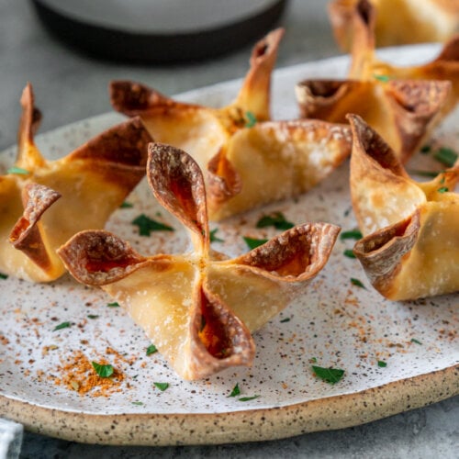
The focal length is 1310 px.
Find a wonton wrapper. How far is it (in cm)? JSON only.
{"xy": [199, 278], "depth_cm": 31.6}
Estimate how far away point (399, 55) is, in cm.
43.8
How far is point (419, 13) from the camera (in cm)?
46.2
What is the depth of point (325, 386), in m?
0.316
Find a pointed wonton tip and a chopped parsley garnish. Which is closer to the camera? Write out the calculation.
Pointed wonton tip: pixel (179, 186), depth ≈ 33.0 cm
Chopped parsley garnish: pixel (150, 225), depth ≈ 36.7 cm
Depths: 33.0 < 36.7
Closer: pointed wonton tip
